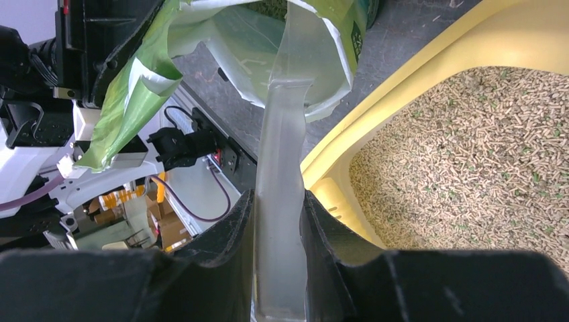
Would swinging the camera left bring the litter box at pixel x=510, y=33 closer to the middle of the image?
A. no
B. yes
A
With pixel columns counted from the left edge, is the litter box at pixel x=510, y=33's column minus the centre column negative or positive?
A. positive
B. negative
A
